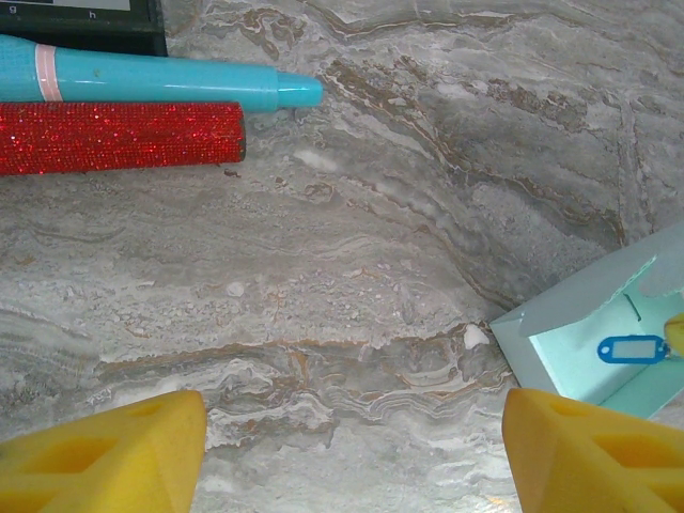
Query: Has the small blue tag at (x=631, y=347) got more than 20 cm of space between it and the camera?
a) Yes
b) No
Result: a)
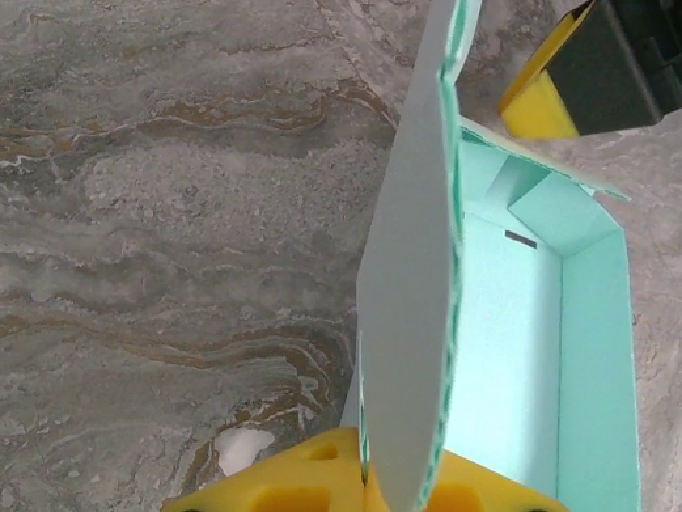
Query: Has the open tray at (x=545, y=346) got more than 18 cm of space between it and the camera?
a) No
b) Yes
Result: b)
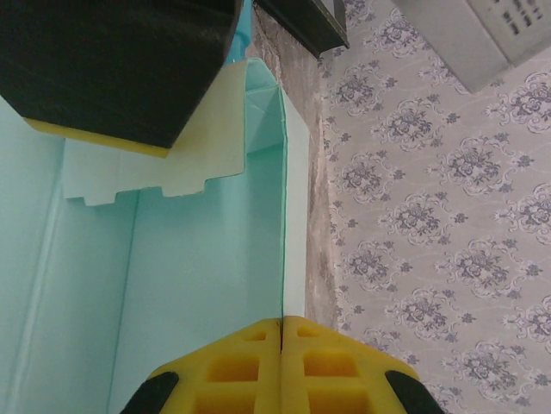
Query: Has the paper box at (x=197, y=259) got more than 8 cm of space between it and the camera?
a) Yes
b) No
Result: a)
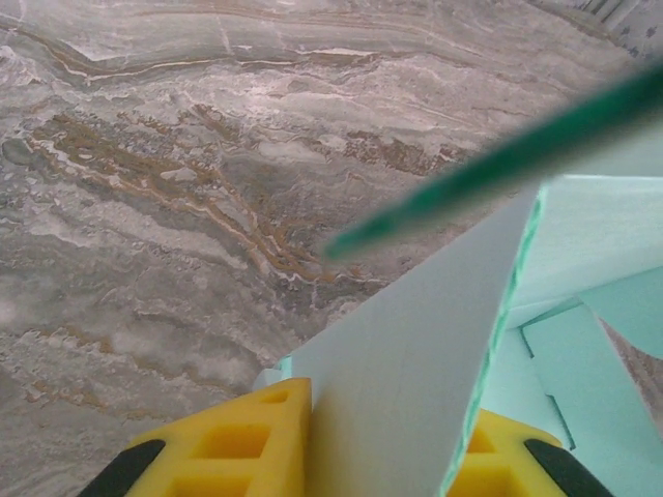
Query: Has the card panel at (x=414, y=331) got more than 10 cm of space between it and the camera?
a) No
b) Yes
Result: a)
